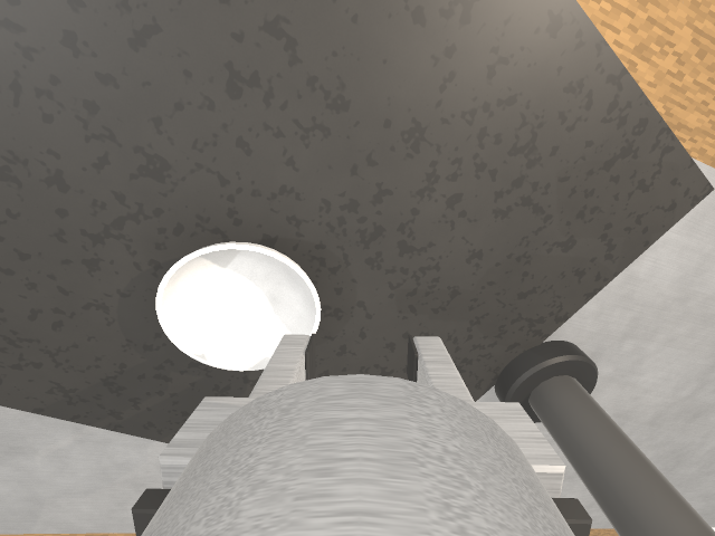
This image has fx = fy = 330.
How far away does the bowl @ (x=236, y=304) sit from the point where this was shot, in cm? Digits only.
22.4
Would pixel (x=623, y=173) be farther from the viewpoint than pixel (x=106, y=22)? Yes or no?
yes
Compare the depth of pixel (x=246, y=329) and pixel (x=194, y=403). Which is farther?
pixel (x=194, y=403)
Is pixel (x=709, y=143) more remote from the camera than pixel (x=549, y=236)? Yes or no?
yes
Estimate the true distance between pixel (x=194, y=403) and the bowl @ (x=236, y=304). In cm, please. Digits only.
11.1
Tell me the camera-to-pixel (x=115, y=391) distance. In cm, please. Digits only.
25.2
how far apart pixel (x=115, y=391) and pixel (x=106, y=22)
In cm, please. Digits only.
24.2
